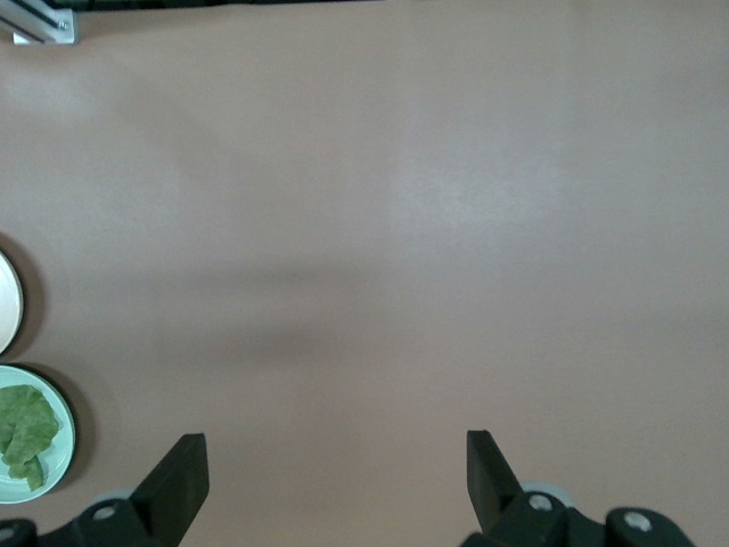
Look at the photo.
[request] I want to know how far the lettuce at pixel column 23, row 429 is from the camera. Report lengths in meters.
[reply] About 0.603 meters.
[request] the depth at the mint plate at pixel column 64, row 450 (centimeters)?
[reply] About 60.9 centimeters.
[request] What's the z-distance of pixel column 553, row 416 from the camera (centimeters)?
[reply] Roughly 59.8 centimeters from the viewpoint.
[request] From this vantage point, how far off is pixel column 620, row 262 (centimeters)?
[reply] 57.3 centimeters or so.
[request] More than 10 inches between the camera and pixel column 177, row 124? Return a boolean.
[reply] True
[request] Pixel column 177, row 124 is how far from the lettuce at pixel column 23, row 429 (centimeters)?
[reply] Approximately 46.8 centimeters.
